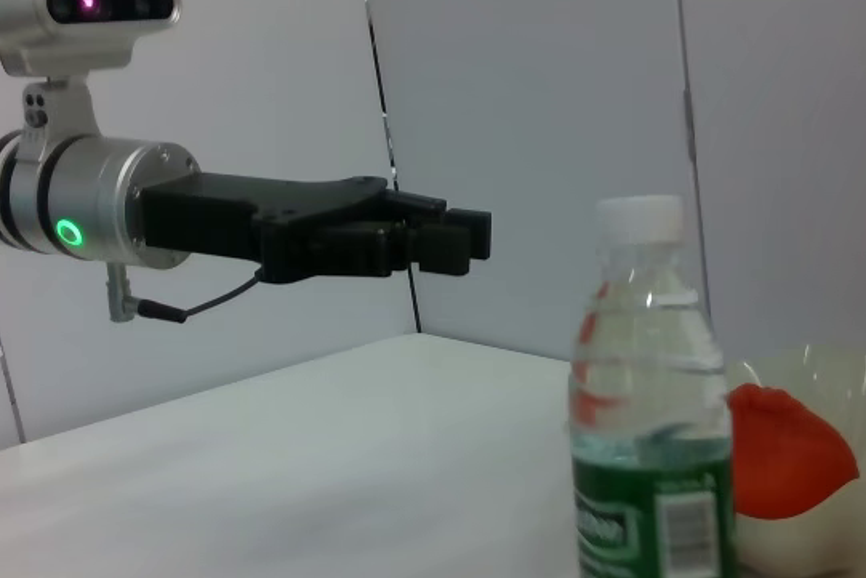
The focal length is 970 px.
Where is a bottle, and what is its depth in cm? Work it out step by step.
Pixel: (649, 410)
Opposite edges: (572, 448), (730, 439)
Size in pixels = √((730 − 572)² + (448 − 439)²) = 158 px
Physical size ≈ 5.3 cm
Distance = focal length × physical size ÷ size in pixels = 970 × 5.3 ÷ 158 = 32.5 cm
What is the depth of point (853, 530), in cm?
39.0
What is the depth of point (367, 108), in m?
0.946
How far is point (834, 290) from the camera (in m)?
0.584
